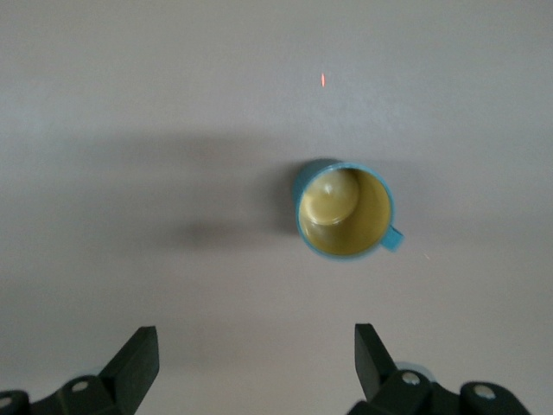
Input: Estimate depth: pixel (251, 297). I need it in millimetres. Number only.
Output: 396
Input: Estimate depth: pixel (76, 343). I need it in millimetres. Number only.
Output: 406
Input: Estimate depth: pixel (30, 157). I need it in millimetres. Number only.
Output: 353
Input: Estimate depth: pixel (219, 45). I need it in millimetres. Number only.
Output: 331
Input: Estimate depth: pixel (496, 277). I need it in millimetres. Number only.
Output: 396
